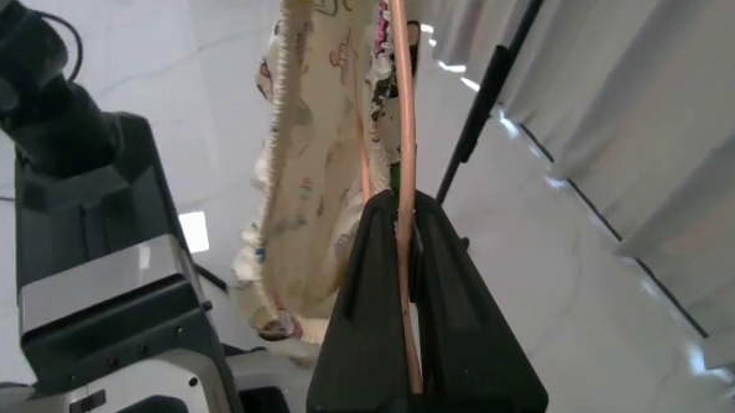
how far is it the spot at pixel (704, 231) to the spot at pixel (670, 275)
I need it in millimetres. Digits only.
202
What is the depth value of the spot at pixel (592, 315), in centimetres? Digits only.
125.1
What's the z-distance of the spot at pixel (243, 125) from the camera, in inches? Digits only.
61.7
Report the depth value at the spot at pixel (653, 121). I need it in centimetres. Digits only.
124.3
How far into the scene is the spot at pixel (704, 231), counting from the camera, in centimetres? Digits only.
117.4
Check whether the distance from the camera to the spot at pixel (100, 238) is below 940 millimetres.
Yes.
